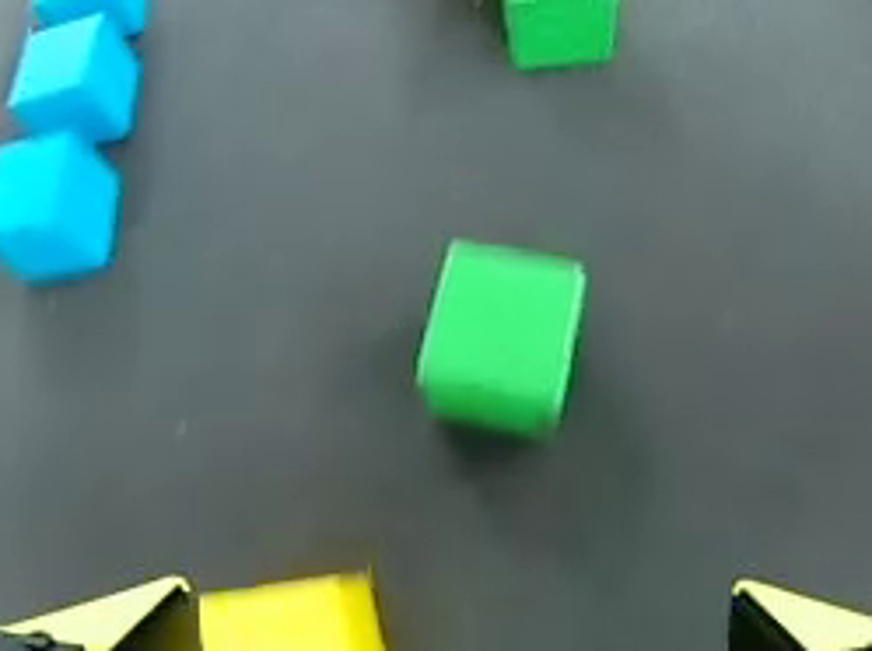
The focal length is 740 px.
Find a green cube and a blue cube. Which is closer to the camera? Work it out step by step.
Green cube: at (506, 306), depth ≈ 15.0 cm
Blue cube: at (47, 211), depth ≈ 17.0 cm
Comparison: 15.0 < 17.0
Closer to the camera: green cube
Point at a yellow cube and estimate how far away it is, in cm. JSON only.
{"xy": [295, 649], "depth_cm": 12.9}
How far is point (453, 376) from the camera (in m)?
0.146
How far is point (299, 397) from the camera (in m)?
0.177
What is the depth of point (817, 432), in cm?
16.3
